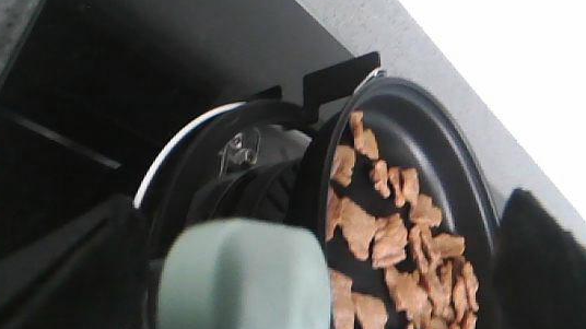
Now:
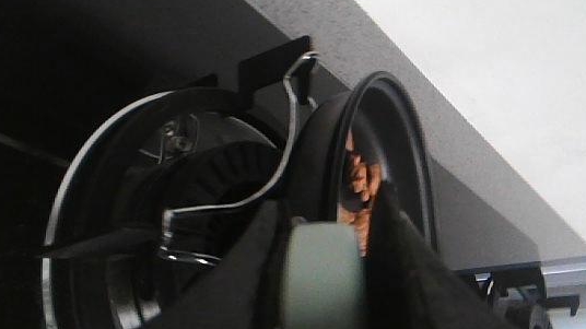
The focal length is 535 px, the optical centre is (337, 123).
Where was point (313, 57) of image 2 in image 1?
[380, 74]
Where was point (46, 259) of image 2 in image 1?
hidden
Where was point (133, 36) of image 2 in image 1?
[205, 47]
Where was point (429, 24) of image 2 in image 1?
[486, 40]
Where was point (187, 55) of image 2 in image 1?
[254, 67]
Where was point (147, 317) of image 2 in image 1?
hidden
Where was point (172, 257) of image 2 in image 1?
hidden
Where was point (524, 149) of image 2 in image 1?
[576, 171]
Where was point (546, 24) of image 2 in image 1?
out of view
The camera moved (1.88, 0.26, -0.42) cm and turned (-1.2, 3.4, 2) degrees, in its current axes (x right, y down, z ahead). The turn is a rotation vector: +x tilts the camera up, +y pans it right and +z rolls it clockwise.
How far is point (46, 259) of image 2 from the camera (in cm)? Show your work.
Same point in image 1: hidden, so can't triangulate
Depth by eye ≈ 20.3 cm
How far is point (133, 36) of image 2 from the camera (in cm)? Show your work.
Same point in image 1: (205, 47)
Lens distortion: small
Corrected for the turn = (205, 47) rotated by (1.2, -3.4, -2) degrees = (167, 39)
Shift in x = 167 - 133 = 34 px
Pixels from centre = 167 - 337 = -170 px
Depth = (focal length * move right - pixels from centre * move ahead) / shift = (535 * 1.88 - (-170) * (-0.42)) / 34 = (1005.8 - 71.4) / 34 = 934.4 / 34 = 27.5 cm
